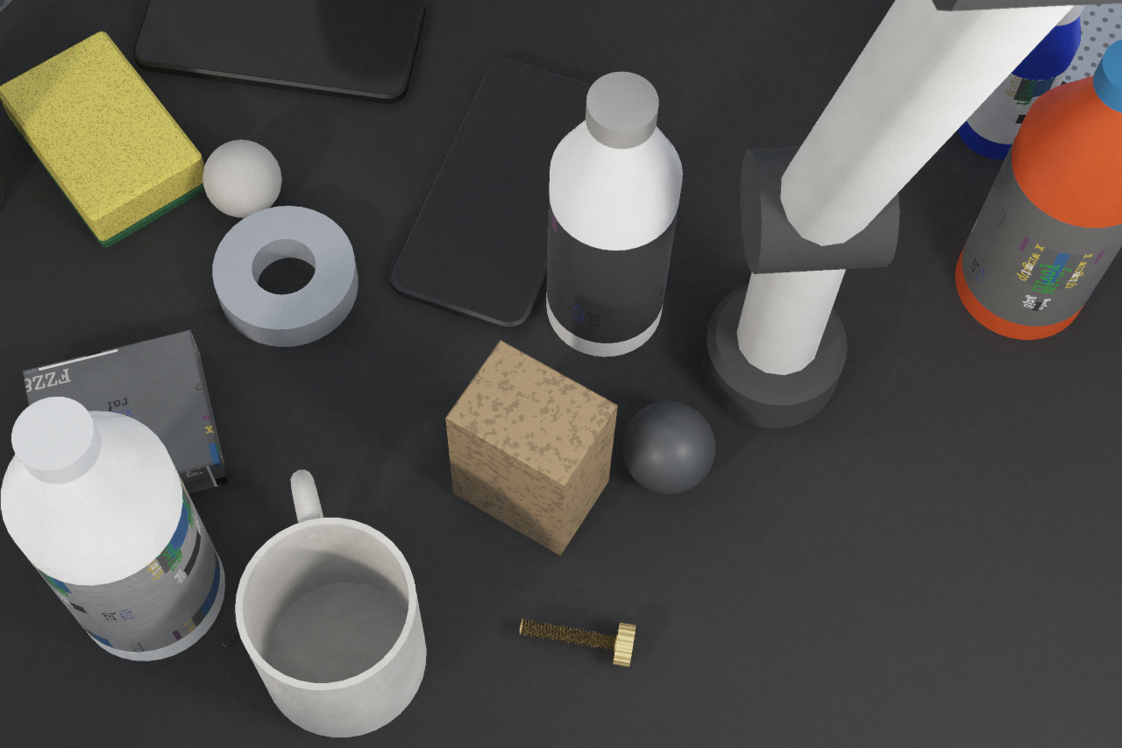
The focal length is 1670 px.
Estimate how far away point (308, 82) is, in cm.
90.0
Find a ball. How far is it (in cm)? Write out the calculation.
Location: (669, 447)
Edge pixels: (622, 447), (714, 447)
Apparent size = 714 - 622 = 92 px
Physical size ≈ 4.3 cm
Distance from the camera = focal length × physical size / apparent size = 1670 × 4.3 / 92 = 78.1 cm
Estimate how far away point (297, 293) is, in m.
0.832
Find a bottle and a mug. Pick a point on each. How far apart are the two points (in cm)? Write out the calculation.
Bottle: at (612, 220), depth ≈ 72.6 cm
Mug: at (332, 621), depth ≈ 77.4 cm
Gap across the image ≈ 22.2 cm
Depth gap = 77.4 - 72.6 = 4.8 cm
Total distance = √(gap across the image² + depth gap²) = √(22.2² + 4.8²) = 22.7 cm
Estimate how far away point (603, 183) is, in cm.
71.5
